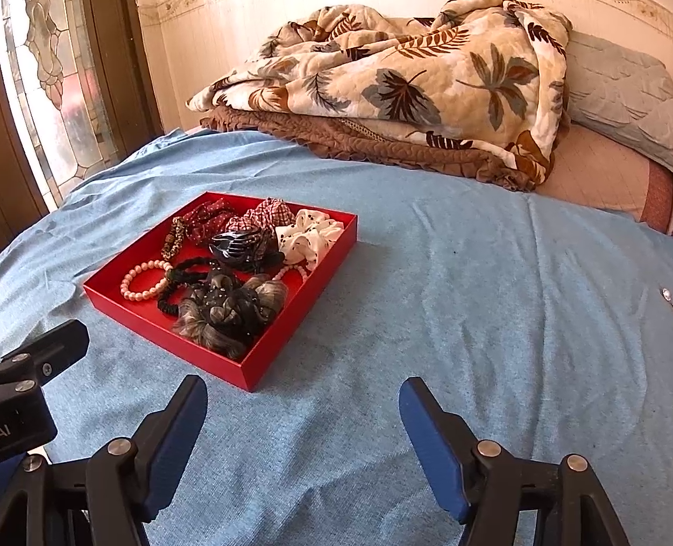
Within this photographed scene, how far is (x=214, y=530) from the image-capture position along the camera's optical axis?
15.0cm

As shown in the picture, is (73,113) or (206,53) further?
(206,53)

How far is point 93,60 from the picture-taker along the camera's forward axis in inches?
29.93

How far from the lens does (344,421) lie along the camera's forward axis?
218 millimetres

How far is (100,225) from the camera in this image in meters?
0.467

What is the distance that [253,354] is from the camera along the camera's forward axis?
22.8 cm

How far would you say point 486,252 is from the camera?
382 millimetres

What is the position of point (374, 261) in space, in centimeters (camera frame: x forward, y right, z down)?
(37.2, 4.3, -1.3)

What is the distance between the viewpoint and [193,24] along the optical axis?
900mm

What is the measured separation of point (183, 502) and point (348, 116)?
2.078 feet

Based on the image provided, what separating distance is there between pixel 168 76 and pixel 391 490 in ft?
4.972

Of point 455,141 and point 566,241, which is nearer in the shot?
point 566,241

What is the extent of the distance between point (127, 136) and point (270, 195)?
0.968 meters

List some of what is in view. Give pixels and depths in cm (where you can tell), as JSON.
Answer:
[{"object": "grey-black hairpiece", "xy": [227, 313], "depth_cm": 23.7}, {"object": "red tray", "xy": [222, 361], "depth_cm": 22.5}, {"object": "pearl bracelet", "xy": [143, 280]}]

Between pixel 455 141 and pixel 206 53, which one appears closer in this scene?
pixel 455 141

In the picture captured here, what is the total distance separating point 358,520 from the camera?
6.31 inches

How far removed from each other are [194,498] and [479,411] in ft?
0.707

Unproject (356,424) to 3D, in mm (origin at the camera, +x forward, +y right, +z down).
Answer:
(216, 16, 106)
